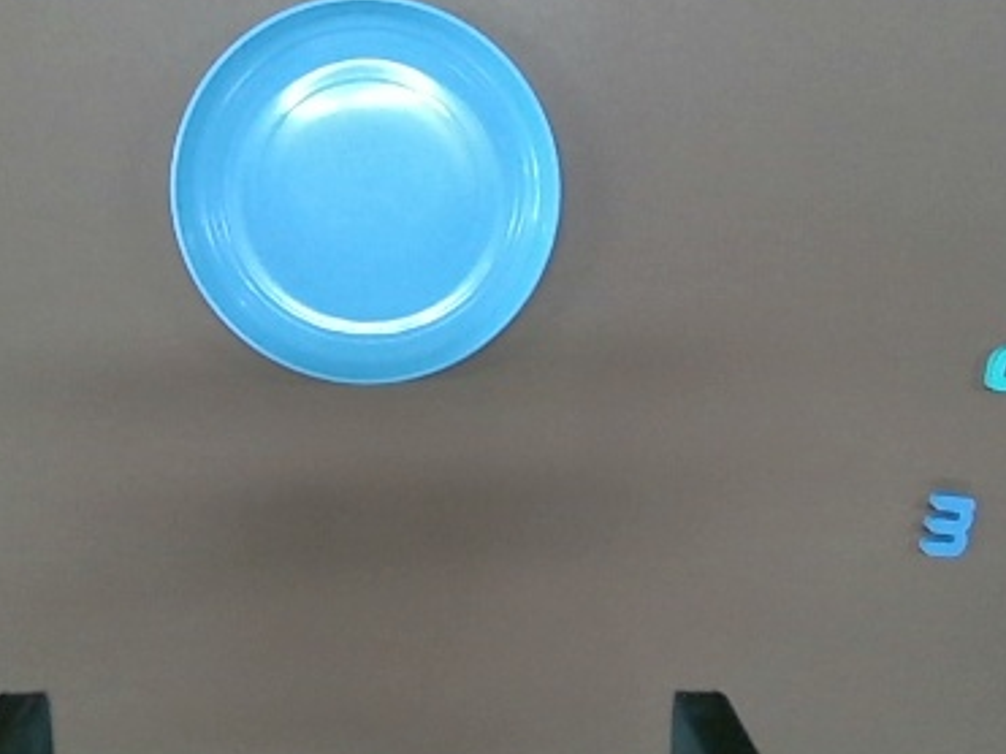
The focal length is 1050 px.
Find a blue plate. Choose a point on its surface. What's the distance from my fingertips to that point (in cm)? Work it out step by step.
Where the fingertips would meet: pixel (365, 715), depth ~ 16.4 cm
Blue plate: pixel (364, 188), depth ~ 55.2 cm
Forward = object depth - fingertip depth = 55.2 - 16.4 = 38.8 cm
Right of the fingertips ~ -2.5 cm
Down from the fingertips ~ -13.0 cm
Total distance = sqrt(forward**2 + right**2 + down**2) = sqrt(38.8**2 + (-2.5)**2 + (-13.0)**2) = 41.0 cm
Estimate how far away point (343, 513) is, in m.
0.587
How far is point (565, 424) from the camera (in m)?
0.583
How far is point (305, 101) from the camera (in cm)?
54.4
